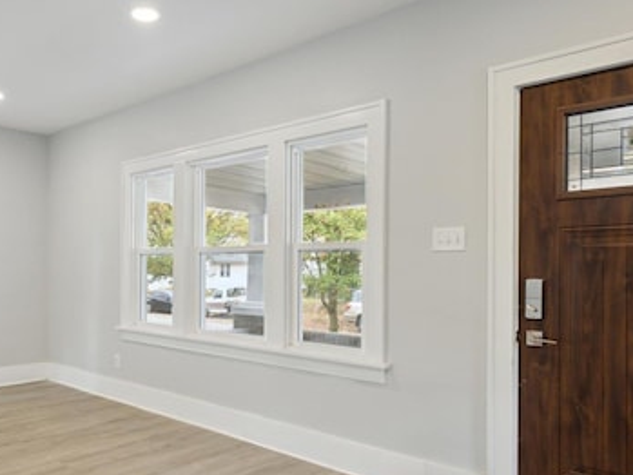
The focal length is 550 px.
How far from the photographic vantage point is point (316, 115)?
372 cm

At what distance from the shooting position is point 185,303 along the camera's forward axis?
4.47 m

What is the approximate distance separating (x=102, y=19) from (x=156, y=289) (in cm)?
245

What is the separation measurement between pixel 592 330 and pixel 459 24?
5.64 ft

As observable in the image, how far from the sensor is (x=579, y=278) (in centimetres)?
278

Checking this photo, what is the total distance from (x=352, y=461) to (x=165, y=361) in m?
1.96

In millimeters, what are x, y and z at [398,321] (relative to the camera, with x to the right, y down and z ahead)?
(450, 496, 3269)

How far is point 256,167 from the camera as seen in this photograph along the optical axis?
4236 mm

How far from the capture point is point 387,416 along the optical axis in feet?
10.7

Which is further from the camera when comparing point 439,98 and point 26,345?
point 26,345

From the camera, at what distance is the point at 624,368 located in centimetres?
266

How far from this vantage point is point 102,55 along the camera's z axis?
3.81m

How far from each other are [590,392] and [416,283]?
97 centimetres

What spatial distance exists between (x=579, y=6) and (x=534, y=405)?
6.25 ft

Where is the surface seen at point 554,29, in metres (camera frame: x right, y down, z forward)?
(1.11, -0.99, 2.92)

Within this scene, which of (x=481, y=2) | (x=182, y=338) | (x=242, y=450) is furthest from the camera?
(x=182, y=338)

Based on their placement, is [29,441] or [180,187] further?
[180,187]

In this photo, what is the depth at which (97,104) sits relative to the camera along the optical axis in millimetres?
4909

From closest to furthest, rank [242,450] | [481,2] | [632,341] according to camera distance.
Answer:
1. [632,341]
2. [481,2]
3. [242,450]

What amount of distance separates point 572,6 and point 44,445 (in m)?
4.09

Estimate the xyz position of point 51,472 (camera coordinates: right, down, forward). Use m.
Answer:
(-1.64, 1.46, 3.12)

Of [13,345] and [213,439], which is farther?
[13,345]

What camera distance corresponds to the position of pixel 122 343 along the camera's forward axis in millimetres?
4948
